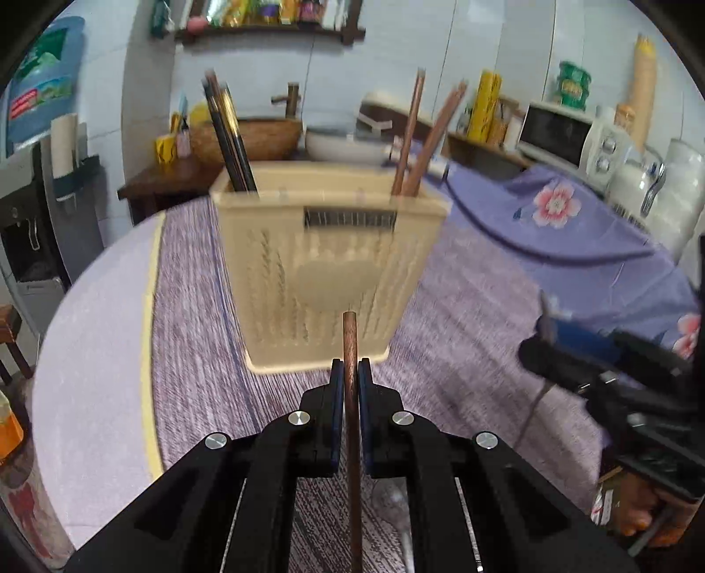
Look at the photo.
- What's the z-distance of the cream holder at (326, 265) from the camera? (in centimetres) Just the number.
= 16.0
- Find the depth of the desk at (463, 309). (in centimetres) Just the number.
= 33.4
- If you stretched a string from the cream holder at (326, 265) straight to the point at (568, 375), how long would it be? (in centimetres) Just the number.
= 14.2
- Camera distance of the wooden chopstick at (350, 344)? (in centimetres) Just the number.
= 12.2
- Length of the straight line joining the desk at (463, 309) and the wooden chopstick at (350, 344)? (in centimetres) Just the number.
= 25.7
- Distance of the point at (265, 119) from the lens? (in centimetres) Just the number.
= 82.1
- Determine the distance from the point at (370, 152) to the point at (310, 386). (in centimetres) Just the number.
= 69.4
